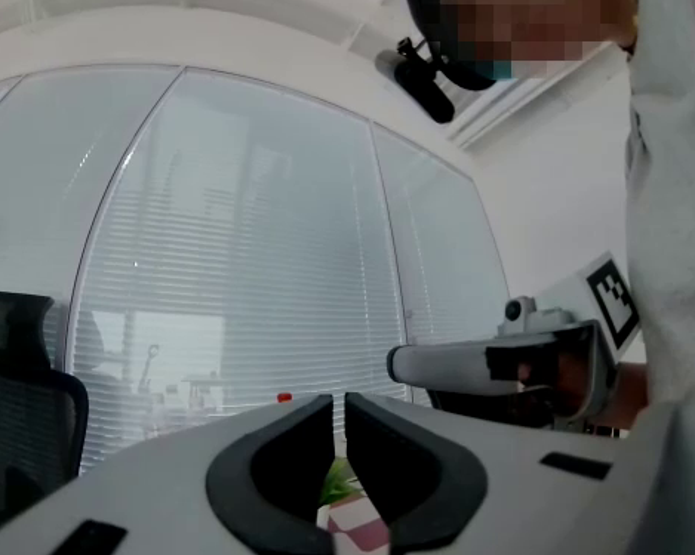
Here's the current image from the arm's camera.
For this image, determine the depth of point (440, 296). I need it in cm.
Its depth is about 103.2cm.
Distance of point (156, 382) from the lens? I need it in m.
Around 0.420m.
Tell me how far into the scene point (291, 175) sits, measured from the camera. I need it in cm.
Around 82.3cm.
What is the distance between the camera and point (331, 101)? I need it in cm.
About 111.4cm from the camera.
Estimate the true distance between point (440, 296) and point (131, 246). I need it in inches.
They're about 47.4in apart.
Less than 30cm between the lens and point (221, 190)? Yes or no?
no
